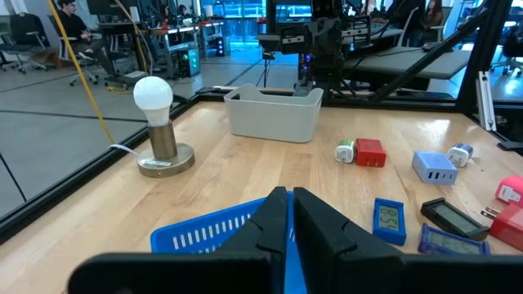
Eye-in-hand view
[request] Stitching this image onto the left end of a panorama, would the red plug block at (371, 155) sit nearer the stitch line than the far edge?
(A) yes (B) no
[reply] (A)
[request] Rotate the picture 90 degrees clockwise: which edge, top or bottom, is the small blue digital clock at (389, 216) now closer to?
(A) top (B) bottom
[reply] (B)
